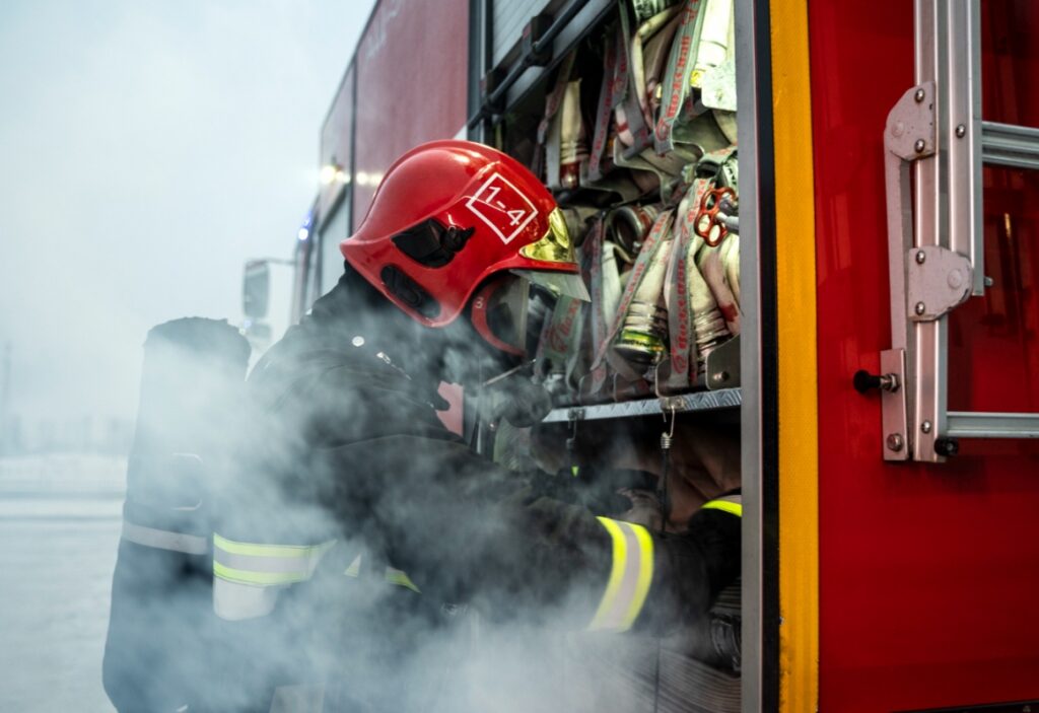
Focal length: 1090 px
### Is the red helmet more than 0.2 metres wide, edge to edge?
yes

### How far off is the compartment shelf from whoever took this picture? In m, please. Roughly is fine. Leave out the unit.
1.7

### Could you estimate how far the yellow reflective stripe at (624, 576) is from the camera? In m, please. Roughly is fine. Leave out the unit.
1.2

